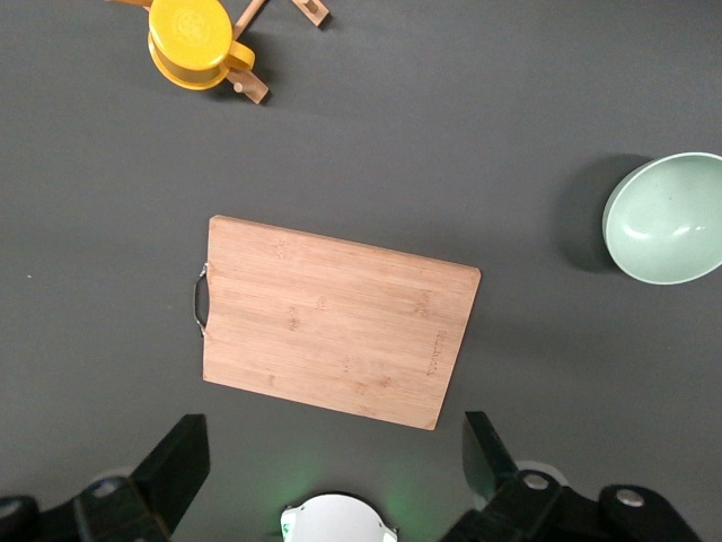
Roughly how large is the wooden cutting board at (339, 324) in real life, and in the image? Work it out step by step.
Real size ≈ 32.7 cm
Edges: (210, 297), (458, 350)
Apparent size = √((458 - 210)² + (350 - 297)²) = 254 px
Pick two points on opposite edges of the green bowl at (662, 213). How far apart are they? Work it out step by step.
Real size ≈ 13.0 cm
Edges: (662, 158), (662, 283)
Apparent size = 283 - 158 = 125 px
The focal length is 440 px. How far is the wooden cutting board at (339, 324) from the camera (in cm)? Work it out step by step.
Distance = focal length × real size / apparent size = 440 × 32.7 / 254 = 56.6 cm
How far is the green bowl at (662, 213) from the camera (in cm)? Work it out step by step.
Distance = focal length × real size / apparent size = 440 × 13.0 / 125 = 45.8 cm
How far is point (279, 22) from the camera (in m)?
0.456
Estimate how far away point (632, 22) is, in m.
0.424
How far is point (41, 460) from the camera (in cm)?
71.4
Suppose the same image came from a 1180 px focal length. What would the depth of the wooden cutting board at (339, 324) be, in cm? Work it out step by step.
Distance = focal length × real size / apparent size = 1180 × 32.7 / 254 = 151.9 cm
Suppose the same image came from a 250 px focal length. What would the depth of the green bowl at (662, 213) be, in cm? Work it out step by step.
Distance = focal length × real size / apparent size = 250 × 13.0 / 125 = 26.0 cm
